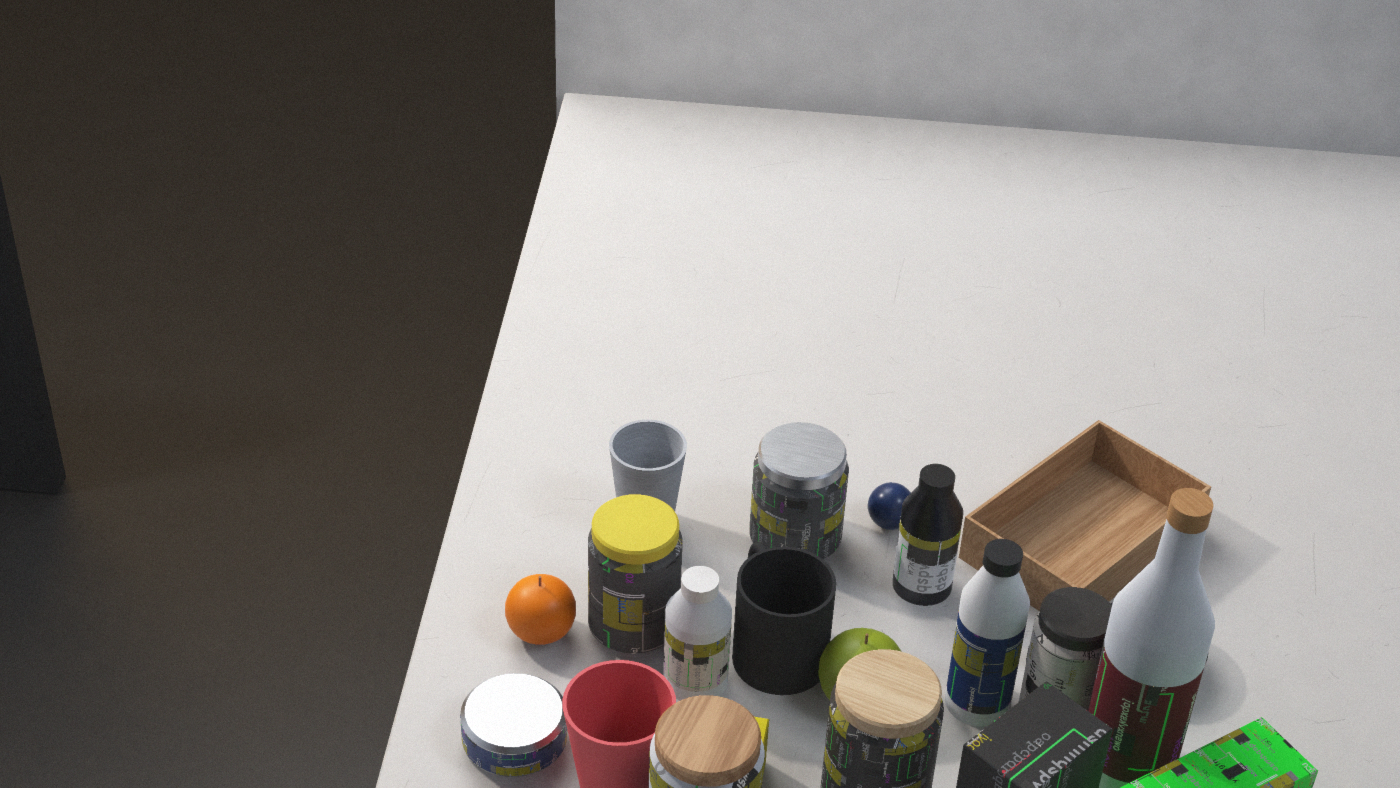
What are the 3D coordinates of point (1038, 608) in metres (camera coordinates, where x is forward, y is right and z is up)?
(1.793, 0.294, -0.186)

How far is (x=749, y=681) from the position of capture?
1.713 meters

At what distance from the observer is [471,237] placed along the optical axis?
11.131 ft

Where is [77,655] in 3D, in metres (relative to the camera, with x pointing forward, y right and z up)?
(2.652, -0.800, -0.336)

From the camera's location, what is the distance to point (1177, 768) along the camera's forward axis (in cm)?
154.4

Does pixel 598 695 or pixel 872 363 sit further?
pixel 872 363

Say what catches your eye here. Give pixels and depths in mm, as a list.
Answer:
- bottle (928,538): 1744 mm

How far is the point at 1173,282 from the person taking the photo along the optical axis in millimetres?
2176

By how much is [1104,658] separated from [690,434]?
21.11 inches

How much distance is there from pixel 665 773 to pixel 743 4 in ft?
3.633

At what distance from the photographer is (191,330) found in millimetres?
3178

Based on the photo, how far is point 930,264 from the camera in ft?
7.172

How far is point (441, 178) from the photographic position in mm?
3523

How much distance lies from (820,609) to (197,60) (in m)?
2.495

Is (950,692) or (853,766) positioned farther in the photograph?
(950,692)

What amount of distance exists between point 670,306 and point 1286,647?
27.75 inches

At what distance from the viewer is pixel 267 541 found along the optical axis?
2826 millimetres

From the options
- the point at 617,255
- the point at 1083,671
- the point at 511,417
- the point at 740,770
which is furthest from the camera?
the point at 617,255
